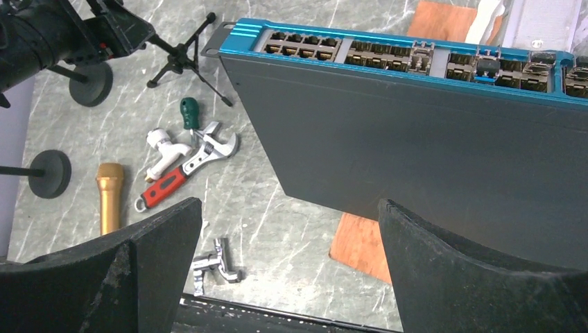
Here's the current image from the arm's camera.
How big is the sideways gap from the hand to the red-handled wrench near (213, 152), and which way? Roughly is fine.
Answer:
15cm to the left
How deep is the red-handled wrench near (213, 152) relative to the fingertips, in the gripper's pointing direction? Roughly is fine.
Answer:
roughly 29cm
